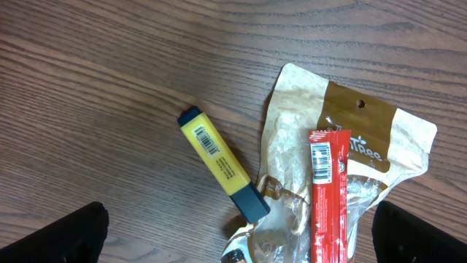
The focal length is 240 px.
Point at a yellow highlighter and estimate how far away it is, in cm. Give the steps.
Pixel: (198, 130)
Endpoints: (186, 111), (260, 218)
Span in pixels = sqrt((260 - 186)^2 + (218 - 111)^2) = 130 px
Physical span ≈ 11.7 cm
Distance = focal length * physical span / span in pixels = 240 * 11.7 / 130 = 21.6 cm
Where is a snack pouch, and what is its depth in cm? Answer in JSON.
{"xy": [314, 104], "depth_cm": 20.5}
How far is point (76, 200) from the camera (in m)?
0.23
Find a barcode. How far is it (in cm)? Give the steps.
Pixel: (322, 160)
Endpoints: (320, 143), (323, 183)
Span in pixels = sqrt((323 - 320)^2 + (183 - 143)^2) = 40 px
Physical span ≈ 3.2 cm
Distance = focal length * physical span / span in pixels = 240 * 3.2 / 40 = 19.2 cm
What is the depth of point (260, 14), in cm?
20.3
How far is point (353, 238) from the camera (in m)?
0.22
